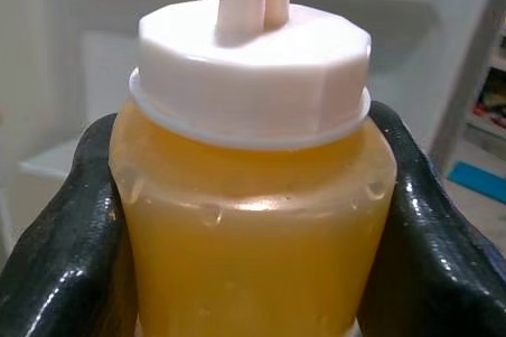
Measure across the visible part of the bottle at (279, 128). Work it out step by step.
Actual size ≈ 4.1 cm
Opposite edges: (114, 128), (376, 128)
Size in pixels = 376 - 114 = 262 px
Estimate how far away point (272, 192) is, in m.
0.058
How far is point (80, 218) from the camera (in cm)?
6.1
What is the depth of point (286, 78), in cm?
5.6
